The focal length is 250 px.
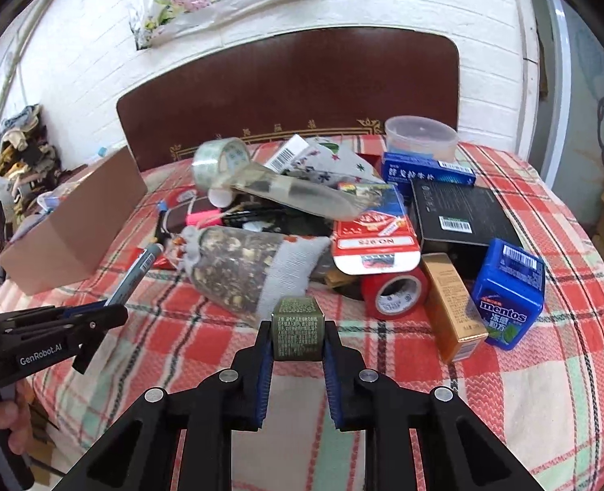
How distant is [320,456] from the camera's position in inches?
3.97

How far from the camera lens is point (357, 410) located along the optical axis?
62mm

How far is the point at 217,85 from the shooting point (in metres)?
0.449

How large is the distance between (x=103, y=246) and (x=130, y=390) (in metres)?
0.268

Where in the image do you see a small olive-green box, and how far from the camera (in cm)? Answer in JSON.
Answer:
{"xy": [297, 331], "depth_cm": 10.4}

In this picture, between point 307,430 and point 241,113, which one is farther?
point 241,113

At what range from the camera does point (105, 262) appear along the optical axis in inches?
11.33

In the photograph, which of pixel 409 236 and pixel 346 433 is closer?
pixel 346 433

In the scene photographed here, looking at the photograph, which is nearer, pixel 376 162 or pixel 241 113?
pixel 376 162

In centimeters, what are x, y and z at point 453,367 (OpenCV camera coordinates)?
(10.1, 7.8, 12.8)

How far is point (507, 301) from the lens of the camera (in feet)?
0.374

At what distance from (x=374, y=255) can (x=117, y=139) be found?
82.6 centimetres

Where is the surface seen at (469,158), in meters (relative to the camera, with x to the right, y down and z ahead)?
(0.289, -0.156, 0.344)

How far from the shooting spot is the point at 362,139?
1.414 ft

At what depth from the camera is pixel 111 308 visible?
0.499 ft

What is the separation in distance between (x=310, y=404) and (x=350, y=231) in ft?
0.405

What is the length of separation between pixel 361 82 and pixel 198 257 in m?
0.441

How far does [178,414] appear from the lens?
0.056m
